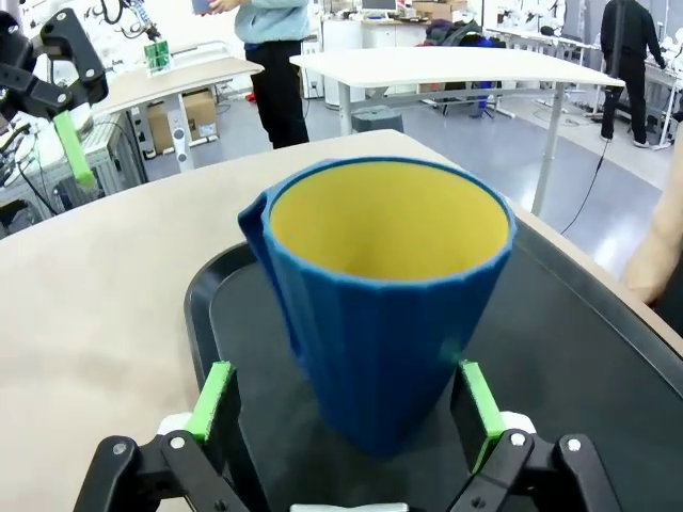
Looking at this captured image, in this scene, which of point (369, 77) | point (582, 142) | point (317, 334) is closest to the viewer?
point (317, 334)

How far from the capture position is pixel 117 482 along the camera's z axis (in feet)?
0.24

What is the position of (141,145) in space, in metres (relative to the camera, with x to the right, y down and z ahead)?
(-1.597, -0.966, 2.684)

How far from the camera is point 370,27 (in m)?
2.97

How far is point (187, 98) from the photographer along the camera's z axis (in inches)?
110.12

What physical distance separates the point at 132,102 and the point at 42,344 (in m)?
1.00

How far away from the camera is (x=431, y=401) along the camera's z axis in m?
0.14

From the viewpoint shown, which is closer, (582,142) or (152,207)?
(152,207)

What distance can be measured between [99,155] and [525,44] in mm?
4595

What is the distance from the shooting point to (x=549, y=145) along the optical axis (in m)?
1.55

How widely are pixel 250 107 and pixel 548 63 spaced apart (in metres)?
3.26

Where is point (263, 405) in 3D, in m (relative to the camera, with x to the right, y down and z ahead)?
(-0.042, 0.075, 0.196)

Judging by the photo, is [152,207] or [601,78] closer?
[152,207]

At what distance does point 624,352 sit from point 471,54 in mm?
1346

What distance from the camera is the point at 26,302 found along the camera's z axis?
10.60 inches

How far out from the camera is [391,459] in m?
0.17

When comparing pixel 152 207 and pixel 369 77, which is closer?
pixel 152 207

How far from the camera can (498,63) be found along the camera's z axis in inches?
43.05

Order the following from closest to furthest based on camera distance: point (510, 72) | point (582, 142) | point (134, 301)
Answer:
point (134, 301) → point (510, 72) → point (582, 142)

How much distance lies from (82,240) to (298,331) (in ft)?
1.11

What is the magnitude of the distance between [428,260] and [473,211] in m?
0.03

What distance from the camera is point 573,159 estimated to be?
2562 mm

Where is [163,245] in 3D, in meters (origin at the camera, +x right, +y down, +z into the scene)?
(-0.160, -0.019, 0.322)
